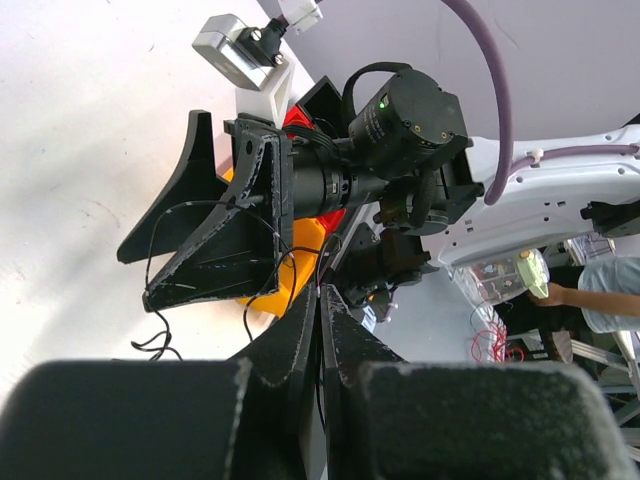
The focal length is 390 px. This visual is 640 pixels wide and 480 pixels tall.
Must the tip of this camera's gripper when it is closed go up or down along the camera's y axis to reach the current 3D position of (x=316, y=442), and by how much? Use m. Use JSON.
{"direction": "down", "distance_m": 0.228}

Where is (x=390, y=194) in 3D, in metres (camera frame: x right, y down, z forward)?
(0.057, -0.043, 0.328)

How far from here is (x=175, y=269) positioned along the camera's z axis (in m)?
0.227

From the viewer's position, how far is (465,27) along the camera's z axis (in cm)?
64.6

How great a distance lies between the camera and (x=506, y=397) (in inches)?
1.26

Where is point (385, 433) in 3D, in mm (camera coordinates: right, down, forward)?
(5, 16, 34)

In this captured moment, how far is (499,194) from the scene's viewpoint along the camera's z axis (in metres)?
0.326

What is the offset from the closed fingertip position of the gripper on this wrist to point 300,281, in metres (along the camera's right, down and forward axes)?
(-0.026, 0.028, 0.350)

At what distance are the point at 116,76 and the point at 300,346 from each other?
0.476 meters

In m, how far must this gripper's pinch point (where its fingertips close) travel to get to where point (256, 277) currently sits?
0.112

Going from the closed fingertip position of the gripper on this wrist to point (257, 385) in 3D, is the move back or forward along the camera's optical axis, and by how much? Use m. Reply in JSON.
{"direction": "back", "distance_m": 0.108}

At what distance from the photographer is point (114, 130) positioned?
422mm

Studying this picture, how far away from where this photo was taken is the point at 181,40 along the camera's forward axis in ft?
1.738

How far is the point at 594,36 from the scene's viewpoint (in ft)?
1.930

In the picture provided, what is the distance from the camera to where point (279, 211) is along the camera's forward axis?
23.7cm

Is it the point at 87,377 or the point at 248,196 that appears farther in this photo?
the point at 248,196

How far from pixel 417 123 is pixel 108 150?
13.02 inches

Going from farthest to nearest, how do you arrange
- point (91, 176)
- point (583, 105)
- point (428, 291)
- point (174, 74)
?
1. point (428, 291)
2. point (583, 105)
3. point (174, 74)
4. point (91, 176)

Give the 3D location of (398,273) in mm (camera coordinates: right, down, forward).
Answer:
(109, 39, 564)

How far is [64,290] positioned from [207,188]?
0.556 ft

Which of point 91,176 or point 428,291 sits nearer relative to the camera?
point 91,176

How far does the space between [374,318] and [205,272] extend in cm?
46.3

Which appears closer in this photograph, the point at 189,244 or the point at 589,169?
the point at 189,244

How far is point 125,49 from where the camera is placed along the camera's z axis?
1.513ft

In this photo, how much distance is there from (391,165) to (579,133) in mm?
587

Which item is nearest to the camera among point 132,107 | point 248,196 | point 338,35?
point 248,196

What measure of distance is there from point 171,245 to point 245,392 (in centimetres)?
28.2
